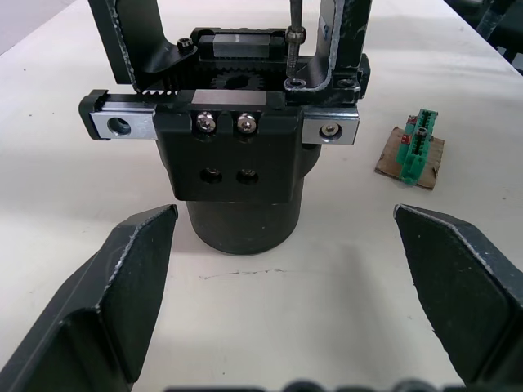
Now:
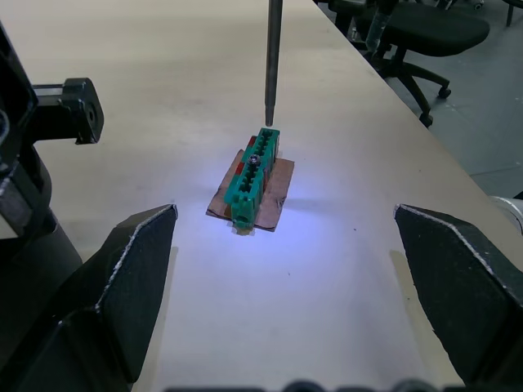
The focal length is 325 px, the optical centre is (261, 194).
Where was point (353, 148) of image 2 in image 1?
[497, 135]
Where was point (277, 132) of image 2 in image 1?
[435, 113]
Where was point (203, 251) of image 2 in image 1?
[377, 197]
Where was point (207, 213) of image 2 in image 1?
[376, 171]
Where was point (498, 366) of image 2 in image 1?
on the gripper
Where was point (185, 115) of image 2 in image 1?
hidden
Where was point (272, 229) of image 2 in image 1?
[432, 189]
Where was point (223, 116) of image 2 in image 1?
[375, 98]
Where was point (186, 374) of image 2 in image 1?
[380, 274]
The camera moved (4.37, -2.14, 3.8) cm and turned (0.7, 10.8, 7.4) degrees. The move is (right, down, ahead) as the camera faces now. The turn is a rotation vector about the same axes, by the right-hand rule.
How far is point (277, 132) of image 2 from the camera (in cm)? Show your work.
In image 1: (435, 113)
Lens distortion: small
With the camera's turn undone = (435, 113) rotated by (-0.7, -10.8, -7.4) degrees = (352, 107)
Shift in x = 352 − 277 = 75 px
Pixels from centre = 352 − 261 = 91 px
Depth = (focal length × move right − pixels from centre × move ahead) ÷ shift = (325 × 4.37 − 91 × 3.8) ÷ 75 = (1420.25 − 345.8) ÷ 75 = 1074.45 ÷ 75 = 14.3 cm
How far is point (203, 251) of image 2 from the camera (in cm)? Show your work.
In image 1: (377, 197)
Lens distortion: small
With the camera's turn undone = (377, 197) rotated by (-0.7, -10.8, -7.4) degrees = (311, 190)
Shift in x = 311 − 203 = 108 px
Pixels from centre = 311 − 261 = 50 px
Depth = (focal length × move right − pixels from centre × move ahead) ÷ shift = (325 × 4.37 − 50 × 3.8) ÷ 108 = (1420.25 − 190) ÷ 108 = 1230.25 ÷ 108 = 11.4 cm
